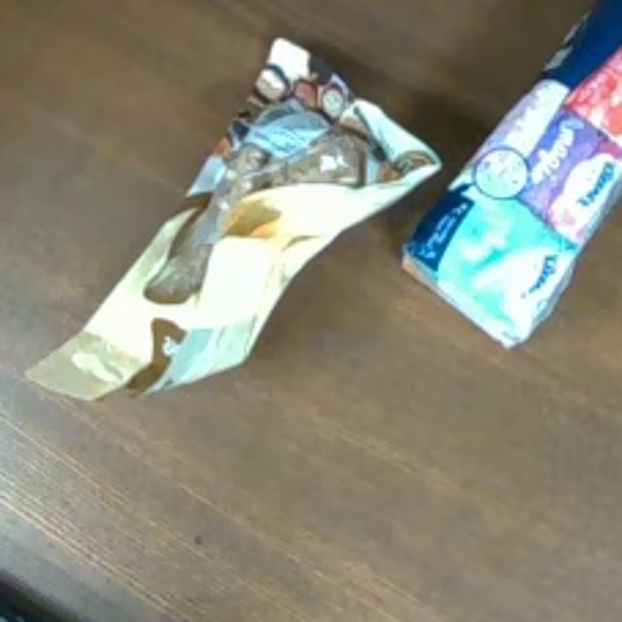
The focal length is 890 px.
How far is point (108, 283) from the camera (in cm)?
47.6
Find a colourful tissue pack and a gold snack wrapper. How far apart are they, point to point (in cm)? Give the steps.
Colourful tissue pack: at (511, 226), depth ≈ 42.1 cm
Gold snack wrapper: at (316, 163), depth ≈ 43.6 cm
Difference across the image ≈ 9.7 cm
Depth difference = 43.6 − 42.1 = 1.5 cm
Distance = √(difference across the image² + depth difference²) = √(9.7² + 1.5²) = 9.8 cm
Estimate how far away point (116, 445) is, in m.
0.456
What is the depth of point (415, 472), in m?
0.453
